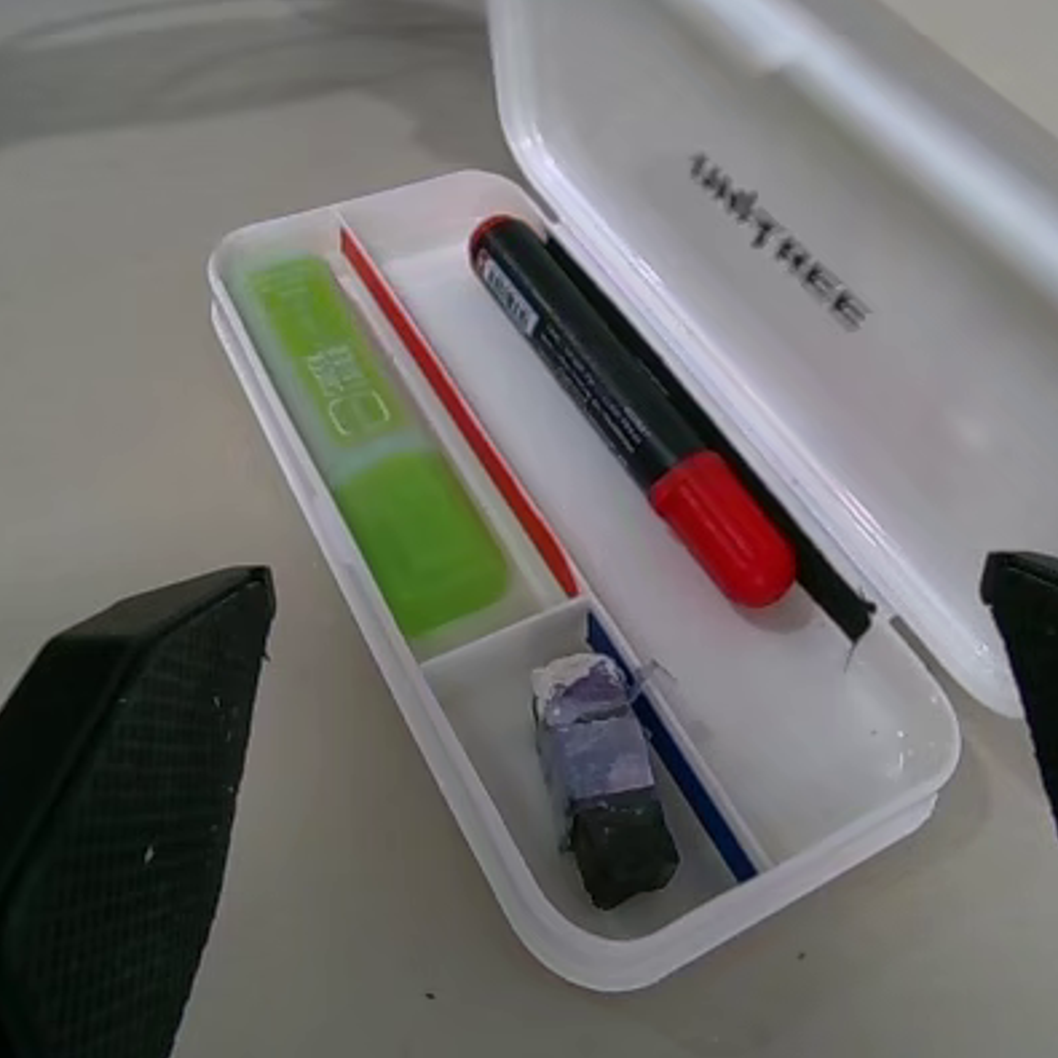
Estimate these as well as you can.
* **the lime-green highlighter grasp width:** 2.6 cm
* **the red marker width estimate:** 1.6 cm
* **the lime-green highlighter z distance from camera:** 22.3 cm
